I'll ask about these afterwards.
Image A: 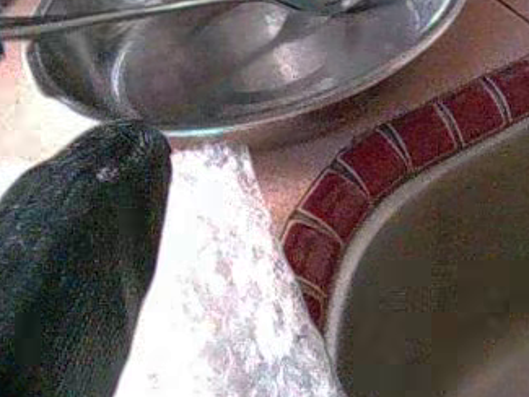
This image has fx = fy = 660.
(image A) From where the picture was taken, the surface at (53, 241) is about 6.9cm away.
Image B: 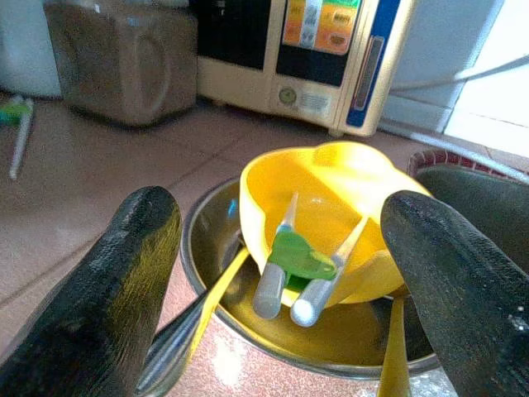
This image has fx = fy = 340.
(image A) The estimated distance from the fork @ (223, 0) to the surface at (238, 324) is 14.2cm.
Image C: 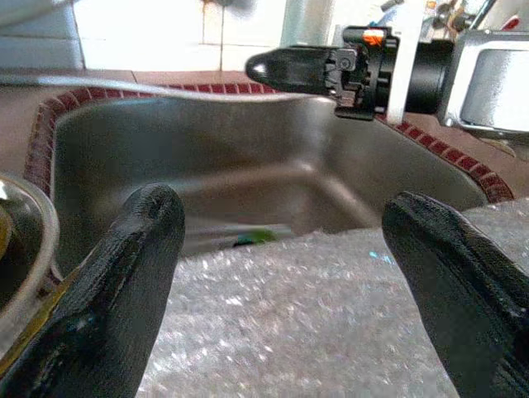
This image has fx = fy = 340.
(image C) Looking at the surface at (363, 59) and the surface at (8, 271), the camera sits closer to the surface at (8, 271).
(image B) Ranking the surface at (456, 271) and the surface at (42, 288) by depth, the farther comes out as the surface at (42, 288).
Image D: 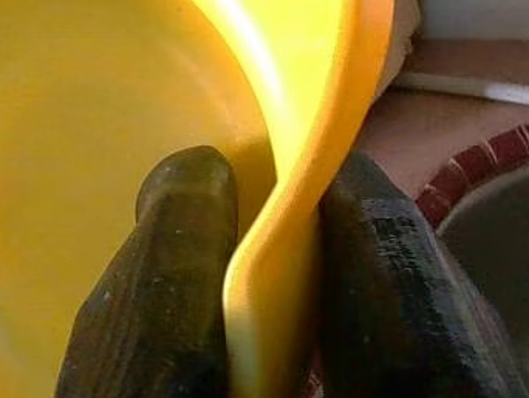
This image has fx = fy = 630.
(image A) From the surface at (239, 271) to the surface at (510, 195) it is 12.0cm.
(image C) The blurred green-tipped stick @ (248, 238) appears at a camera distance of 46.1cm.
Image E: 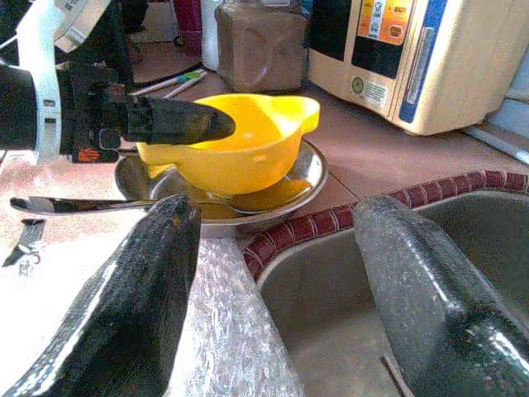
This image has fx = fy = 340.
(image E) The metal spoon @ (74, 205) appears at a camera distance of 19.2cm.
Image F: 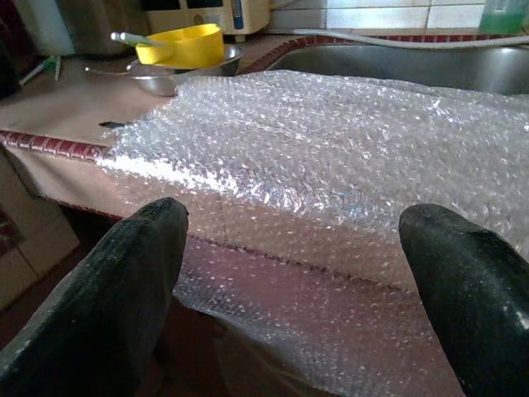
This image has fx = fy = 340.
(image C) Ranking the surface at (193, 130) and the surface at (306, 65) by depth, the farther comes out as the surface at (193, 130).
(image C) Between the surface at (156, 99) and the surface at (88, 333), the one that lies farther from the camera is the surface at (156, 99).
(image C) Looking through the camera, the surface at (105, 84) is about 38.8cm away.
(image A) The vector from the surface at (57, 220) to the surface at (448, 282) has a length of 19.9cm.
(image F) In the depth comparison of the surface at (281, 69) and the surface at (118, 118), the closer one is the surface at (118, 118).
